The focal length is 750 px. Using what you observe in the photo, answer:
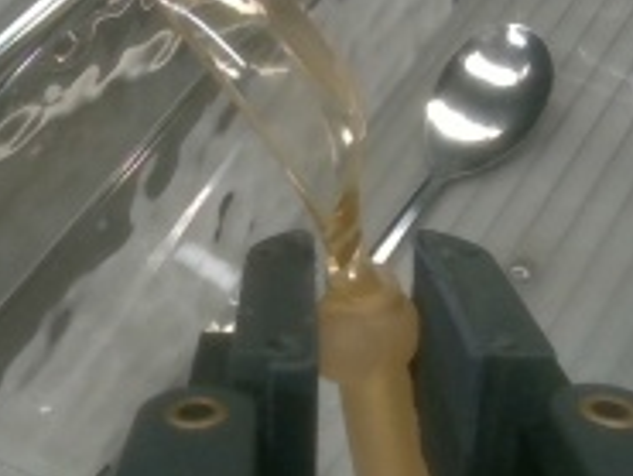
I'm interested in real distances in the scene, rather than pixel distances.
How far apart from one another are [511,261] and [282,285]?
0.481 ft

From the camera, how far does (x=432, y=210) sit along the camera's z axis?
238mm

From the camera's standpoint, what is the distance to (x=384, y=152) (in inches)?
9.93

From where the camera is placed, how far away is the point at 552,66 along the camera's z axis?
23.1 cm

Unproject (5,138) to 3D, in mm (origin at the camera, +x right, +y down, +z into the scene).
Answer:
(-89, -28, 209)

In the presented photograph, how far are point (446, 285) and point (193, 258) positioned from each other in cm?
13.5

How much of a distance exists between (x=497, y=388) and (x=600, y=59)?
20.8 centimetres

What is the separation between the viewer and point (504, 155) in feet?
0.789

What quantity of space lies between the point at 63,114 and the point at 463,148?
0.122 meters

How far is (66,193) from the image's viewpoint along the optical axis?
0.775 feet

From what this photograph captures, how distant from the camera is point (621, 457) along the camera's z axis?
0.209ft

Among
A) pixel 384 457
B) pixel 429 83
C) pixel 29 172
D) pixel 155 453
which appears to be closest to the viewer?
pixel 155 453

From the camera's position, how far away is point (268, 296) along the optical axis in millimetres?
87

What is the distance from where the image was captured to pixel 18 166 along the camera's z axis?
0.217m

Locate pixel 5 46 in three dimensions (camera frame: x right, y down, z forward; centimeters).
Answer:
(-14.1, -8.7, 33.3)

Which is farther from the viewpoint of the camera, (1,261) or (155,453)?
(1,261)

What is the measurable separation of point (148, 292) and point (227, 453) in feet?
0.477

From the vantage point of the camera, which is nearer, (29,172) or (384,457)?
(384,457)

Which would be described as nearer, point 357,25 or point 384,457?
point 384,457

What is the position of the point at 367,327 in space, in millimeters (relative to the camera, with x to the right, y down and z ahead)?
(6, 11, 93)

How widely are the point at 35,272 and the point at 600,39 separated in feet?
0.649

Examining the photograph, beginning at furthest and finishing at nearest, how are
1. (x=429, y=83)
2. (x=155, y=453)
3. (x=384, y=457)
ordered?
(x=429, y=83) → (x=384, y=457) → (x=155, y=453)

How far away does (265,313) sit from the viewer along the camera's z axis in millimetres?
84
